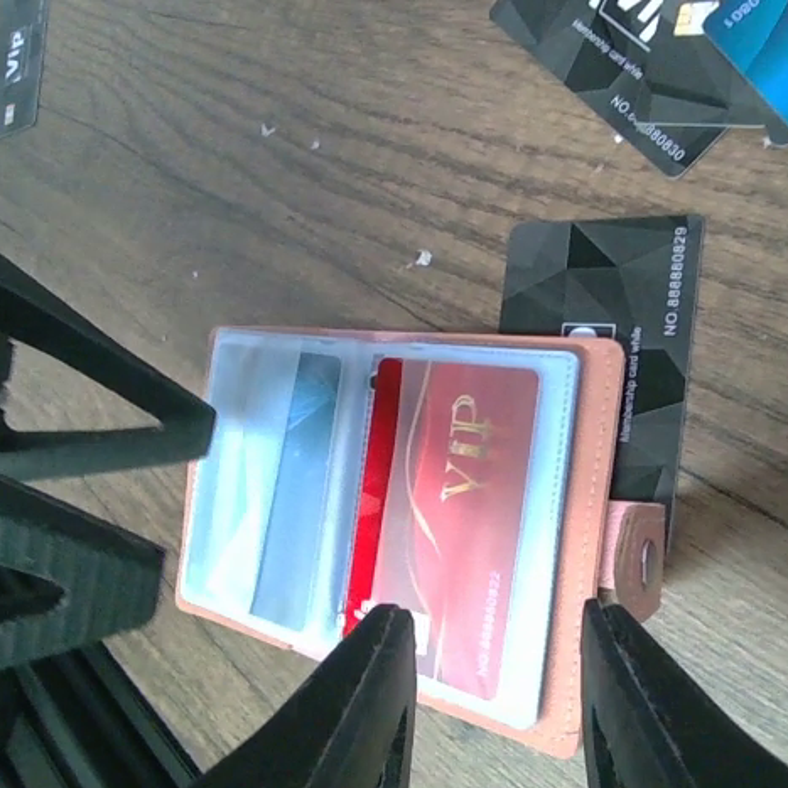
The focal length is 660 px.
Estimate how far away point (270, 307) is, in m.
0.23
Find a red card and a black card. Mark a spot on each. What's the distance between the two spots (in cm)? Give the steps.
Red card: pixel (464, 434), depth ≈ 17.7 cm
Black card: pixel (593, 43), depth ≈ 17.9 cm
Gap in the image plane ≈ 11.3 cm
Depth gap = 17.9 - 17.7 = 0.2 cm
Total distance = sqrt(gap in the image plane^2 + depth gap^2) = sqrt(11.3^2 + 0.2^2) = 11.3 cm
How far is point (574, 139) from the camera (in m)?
0.18
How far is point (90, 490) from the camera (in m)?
0.28
